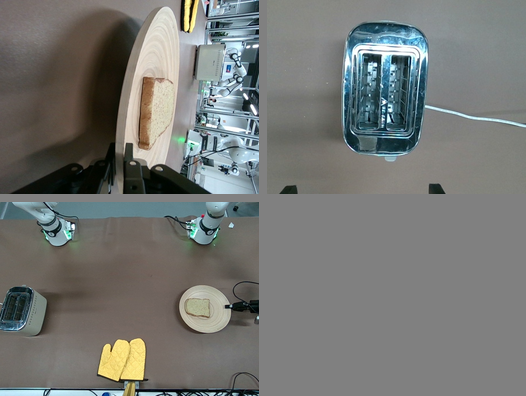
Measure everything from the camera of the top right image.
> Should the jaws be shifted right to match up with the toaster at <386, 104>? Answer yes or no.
yes
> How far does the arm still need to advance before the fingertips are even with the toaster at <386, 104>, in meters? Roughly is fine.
around 0.26 meters
